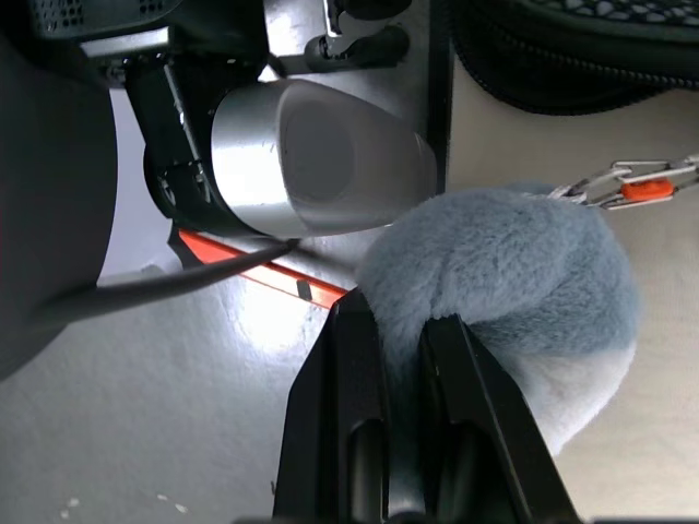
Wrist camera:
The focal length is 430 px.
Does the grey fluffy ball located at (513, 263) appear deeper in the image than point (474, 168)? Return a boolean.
false

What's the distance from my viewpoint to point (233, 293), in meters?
1.065 meters

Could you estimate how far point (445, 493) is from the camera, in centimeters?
6.8 centimeters

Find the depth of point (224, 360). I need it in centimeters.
111.5 centimeters

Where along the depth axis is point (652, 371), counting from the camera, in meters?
0.148 meters

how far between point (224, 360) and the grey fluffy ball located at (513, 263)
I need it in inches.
44.0 inches

